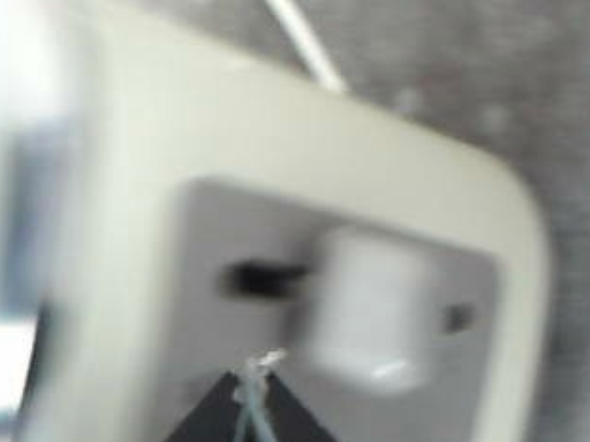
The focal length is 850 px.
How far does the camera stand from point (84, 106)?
0.14m

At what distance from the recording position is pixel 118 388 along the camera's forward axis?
14.8 centimetres

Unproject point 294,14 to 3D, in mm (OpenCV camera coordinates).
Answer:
(0, -91, 375)

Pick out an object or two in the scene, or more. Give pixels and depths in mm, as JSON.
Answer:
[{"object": "button", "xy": [375, 306], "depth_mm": 164}]

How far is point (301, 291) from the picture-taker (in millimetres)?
175

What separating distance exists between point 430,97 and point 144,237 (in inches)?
7.45

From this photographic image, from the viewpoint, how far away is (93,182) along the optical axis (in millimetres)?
141

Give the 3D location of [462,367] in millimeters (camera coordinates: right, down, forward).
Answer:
(42, 37, 217)

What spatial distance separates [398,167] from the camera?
8.11 inches

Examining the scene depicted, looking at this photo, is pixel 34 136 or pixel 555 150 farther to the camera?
pixel 555 150

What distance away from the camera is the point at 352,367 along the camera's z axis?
0.17 meters

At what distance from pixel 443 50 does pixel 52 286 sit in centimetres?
21.2

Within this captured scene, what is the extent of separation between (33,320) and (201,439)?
4.8 cm

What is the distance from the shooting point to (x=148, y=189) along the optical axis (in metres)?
0.15

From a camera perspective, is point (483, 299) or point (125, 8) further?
point (483, 299)

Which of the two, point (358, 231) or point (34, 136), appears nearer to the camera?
point (34, 136)

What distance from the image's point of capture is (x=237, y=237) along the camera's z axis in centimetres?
16.2

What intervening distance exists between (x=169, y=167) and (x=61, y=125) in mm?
21
